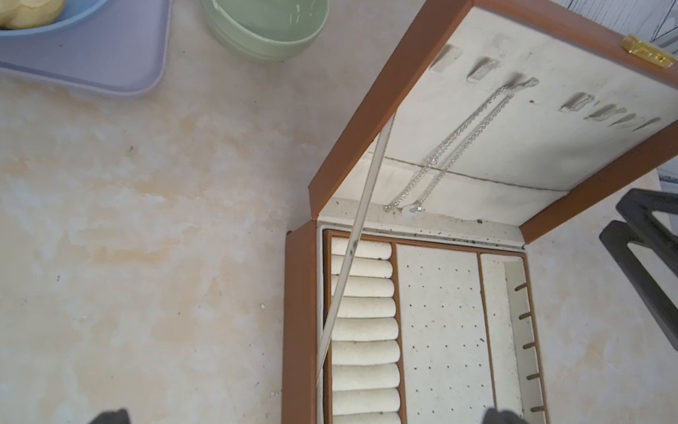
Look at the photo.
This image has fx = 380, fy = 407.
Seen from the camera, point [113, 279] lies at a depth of 9.9 inches.
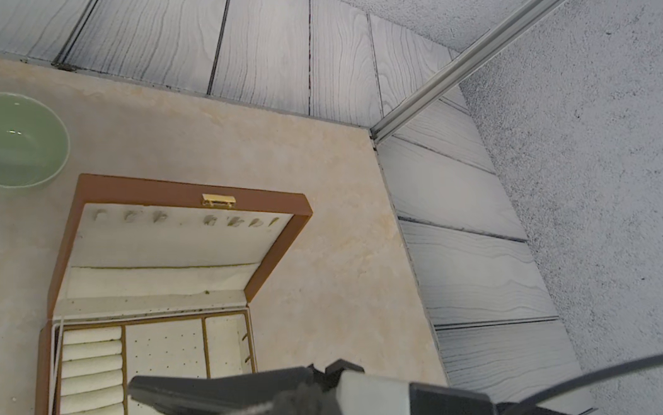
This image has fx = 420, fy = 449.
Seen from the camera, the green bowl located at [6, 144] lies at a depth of 18.1 inches.
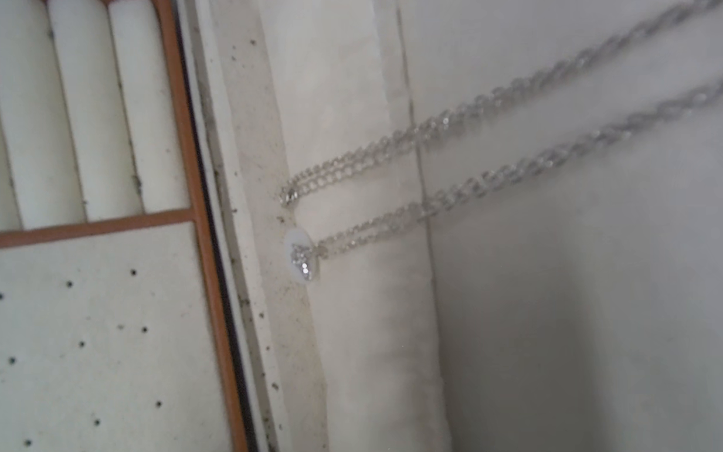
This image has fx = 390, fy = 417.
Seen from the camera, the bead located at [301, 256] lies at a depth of 4.5 inches.
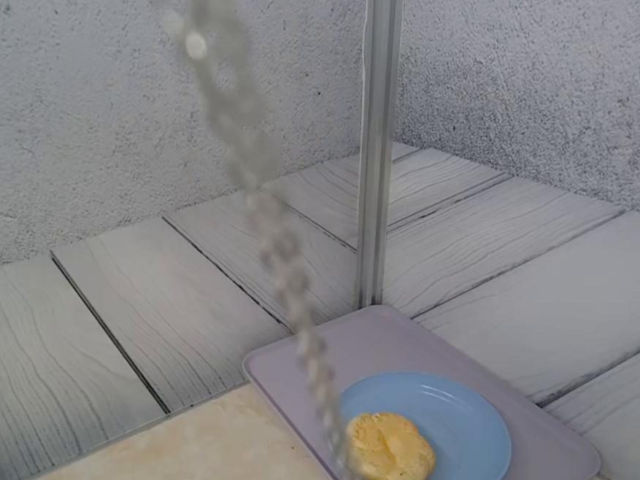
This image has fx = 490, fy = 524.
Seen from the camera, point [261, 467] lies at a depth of 19.7 inches.
